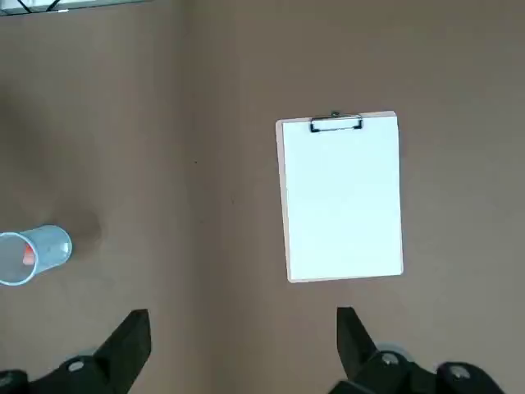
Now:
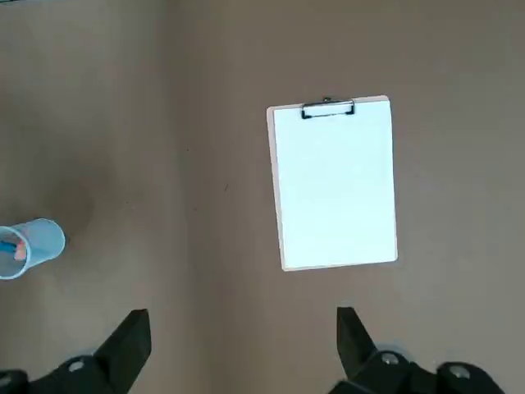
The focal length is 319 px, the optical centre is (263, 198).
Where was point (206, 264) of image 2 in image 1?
[212, 274]
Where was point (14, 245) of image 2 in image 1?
[22, 251]
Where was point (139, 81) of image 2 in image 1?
[151, 92]
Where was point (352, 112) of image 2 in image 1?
[360, 126]
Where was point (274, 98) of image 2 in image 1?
[282, 111]
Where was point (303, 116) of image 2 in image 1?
[312, 130]
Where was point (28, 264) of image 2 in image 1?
[36, 270]
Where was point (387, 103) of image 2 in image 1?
[394, 118]
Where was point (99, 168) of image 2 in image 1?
[108, 176]
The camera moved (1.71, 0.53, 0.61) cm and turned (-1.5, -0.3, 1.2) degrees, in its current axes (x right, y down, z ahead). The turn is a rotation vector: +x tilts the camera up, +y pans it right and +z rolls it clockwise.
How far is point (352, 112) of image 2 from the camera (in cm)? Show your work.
In image 1: (360, 126)
Lens distortion: small
Without the rotation = (360, 126) rotated by (1.5, 0.3, -1.2) degrees = (361, 115)
Parallax in x = 361 - 352 = 9 px, too small to triangulate
Depth by eye ≈ 57.2 cm
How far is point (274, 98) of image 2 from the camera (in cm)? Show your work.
In image 1: (282, 111)
Lens distortion: small
Without the rotation = (282, 111) rotated by (1.5, 0.3, -1.2) degrees = (282, 102)
Parallax in x = 282 - 274 = 8 px, too small to triangulate
Depth by eye ≈ 57.9 cm
